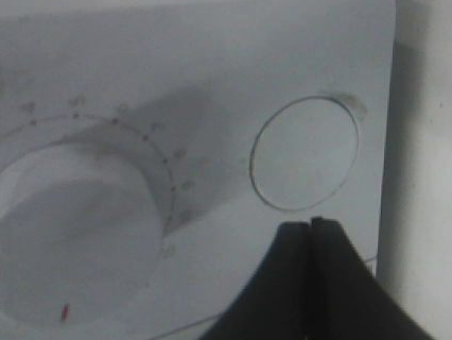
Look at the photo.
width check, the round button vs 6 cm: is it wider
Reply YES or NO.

NO

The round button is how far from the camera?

It's 15.2 cm away.

